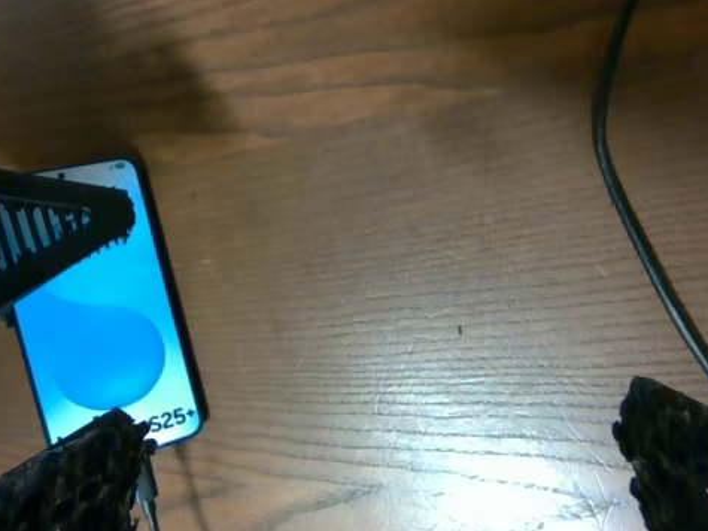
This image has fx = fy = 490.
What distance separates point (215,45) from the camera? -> around 24 centimeters
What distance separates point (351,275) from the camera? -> around 23 centimeters
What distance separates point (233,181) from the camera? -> around 25 centimeters
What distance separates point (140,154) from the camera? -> around 27 centimeters
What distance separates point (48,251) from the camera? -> around 17 centimeters
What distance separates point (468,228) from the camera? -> around 21 centimeters
